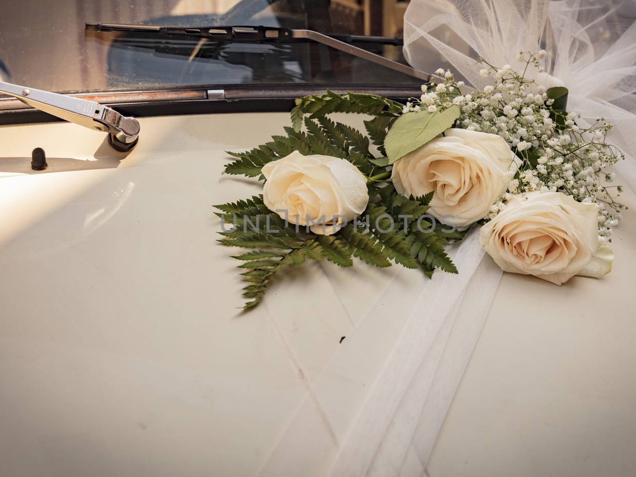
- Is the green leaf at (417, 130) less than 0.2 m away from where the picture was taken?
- no
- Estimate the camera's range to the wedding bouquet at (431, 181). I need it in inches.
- 20.2 in
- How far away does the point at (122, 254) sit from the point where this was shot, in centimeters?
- 48.2 cm
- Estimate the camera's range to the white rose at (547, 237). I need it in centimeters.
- 49.7 cm
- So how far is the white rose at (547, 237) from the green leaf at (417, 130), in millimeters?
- 111 mm
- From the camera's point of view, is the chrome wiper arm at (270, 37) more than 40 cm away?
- yes
